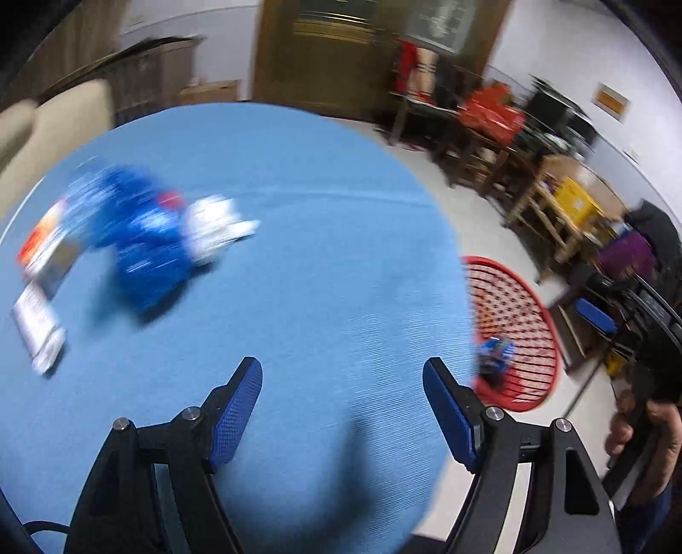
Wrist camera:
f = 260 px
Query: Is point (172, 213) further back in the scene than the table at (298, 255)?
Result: no
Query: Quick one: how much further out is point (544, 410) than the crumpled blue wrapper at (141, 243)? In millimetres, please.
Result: ~696 millimetres
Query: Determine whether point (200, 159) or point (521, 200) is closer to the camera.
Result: point (200, 159)
